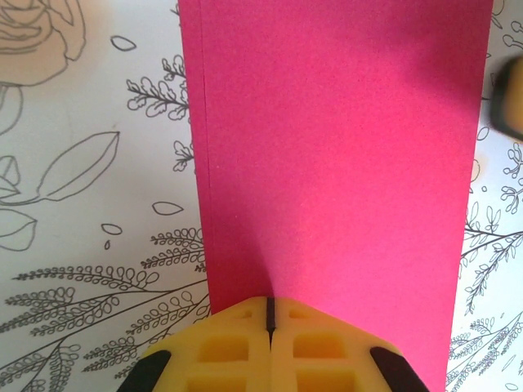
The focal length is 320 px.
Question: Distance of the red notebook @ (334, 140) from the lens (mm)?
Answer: 90

